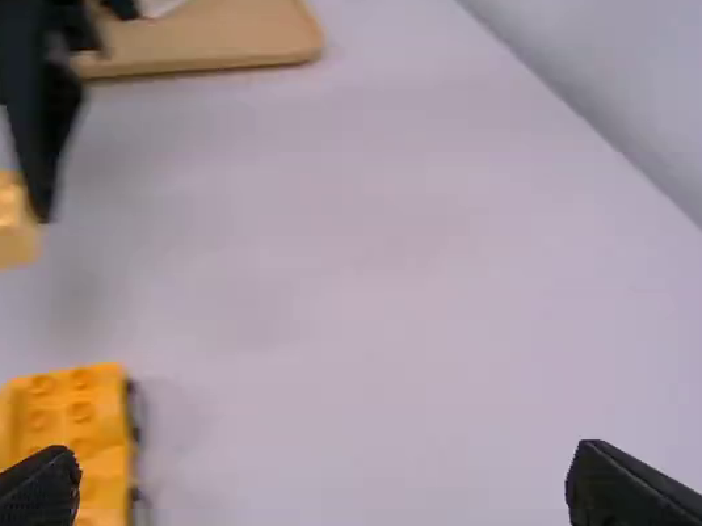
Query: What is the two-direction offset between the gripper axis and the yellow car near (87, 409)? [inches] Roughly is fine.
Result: left by 4, down by 3
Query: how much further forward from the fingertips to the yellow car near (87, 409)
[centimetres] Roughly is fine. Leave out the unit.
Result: 10
